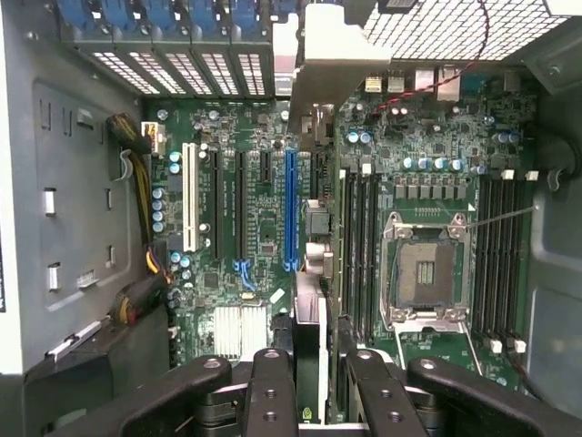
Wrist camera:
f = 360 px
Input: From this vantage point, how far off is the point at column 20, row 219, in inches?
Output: It's 6.2 inches away.
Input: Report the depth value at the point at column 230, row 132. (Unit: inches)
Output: It's 11.5 inches away.
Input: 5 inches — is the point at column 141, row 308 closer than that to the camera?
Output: No
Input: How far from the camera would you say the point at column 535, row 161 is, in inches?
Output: The depth is 11.8 inches.
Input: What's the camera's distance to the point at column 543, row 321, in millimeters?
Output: 292 millimeters from the camera.
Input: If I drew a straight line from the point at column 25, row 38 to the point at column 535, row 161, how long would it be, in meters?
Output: I get 0.356 meters.
